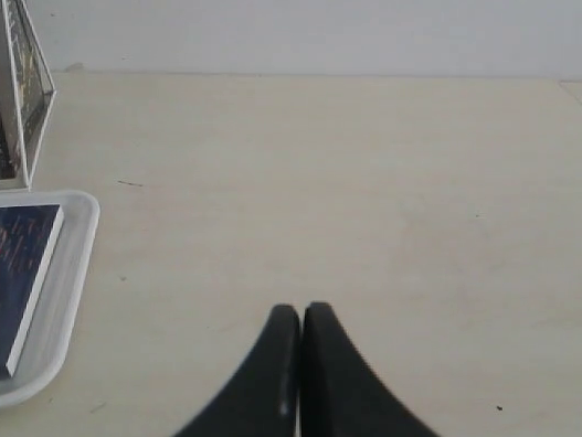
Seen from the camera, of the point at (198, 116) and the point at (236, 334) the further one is the point at (198, 116).
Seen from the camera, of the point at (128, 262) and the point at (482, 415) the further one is the point at (128, 262).
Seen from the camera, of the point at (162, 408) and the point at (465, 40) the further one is the point at (465, 40).
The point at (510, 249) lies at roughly 40.9cm from the camera.
